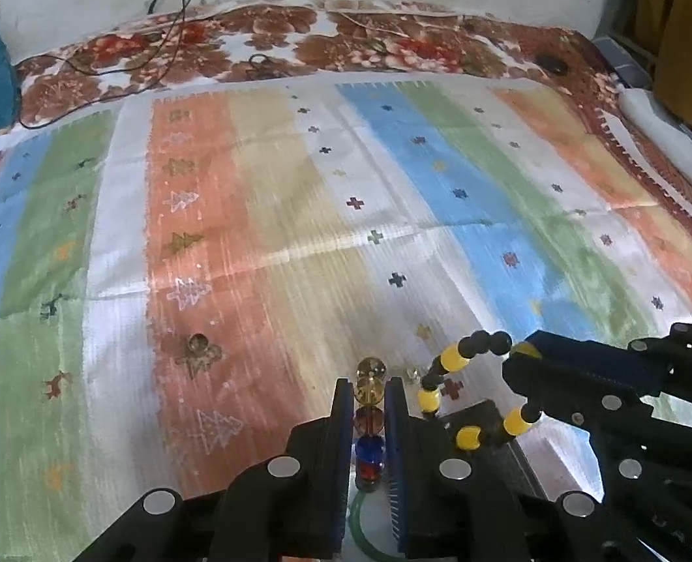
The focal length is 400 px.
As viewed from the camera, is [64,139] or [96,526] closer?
[96,526]

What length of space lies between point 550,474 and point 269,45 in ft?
2.763

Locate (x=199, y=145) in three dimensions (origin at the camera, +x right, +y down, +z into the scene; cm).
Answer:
(-19.7, -18.1, 49.1)

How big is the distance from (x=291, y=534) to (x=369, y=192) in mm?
422

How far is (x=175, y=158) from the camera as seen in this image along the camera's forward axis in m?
0.470

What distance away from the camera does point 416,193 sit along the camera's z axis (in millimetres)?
466

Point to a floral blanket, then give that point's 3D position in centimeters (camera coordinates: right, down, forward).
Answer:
[295,33], at (-11.6, -53.3, 74.2)

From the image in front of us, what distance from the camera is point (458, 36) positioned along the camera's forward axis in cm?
82.6

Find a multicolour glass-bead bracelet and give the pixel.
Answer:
(369, 417)

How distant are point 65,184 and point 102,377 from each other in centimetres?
30.2

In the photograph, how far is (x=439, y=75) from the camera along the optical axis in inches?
29.42

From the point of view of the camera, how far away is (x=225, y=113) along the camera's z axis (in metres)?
0.551

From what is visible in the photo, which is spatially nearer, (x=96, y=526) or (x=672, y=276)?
(x=96, y=526)

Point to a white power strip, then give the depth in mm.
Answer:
(681, 144), 685 mm

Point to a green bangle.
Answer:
(366,542)

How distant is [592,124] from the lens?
2.349ft

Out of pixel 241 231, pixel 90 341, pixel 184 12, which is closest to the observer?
pixel 90 341

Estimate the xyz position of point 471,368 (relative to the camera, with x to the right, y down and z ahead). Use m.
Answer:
(0.107, 0.074, 0.324)

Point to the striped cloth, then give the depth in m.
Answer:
[295, 204], 0.433 m

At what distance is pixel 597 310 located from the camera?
386 mm

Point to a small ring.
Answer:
[195,346]

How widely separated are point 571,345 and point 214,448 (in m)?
0.240

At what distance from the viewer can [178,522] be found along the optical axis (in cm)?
6.1
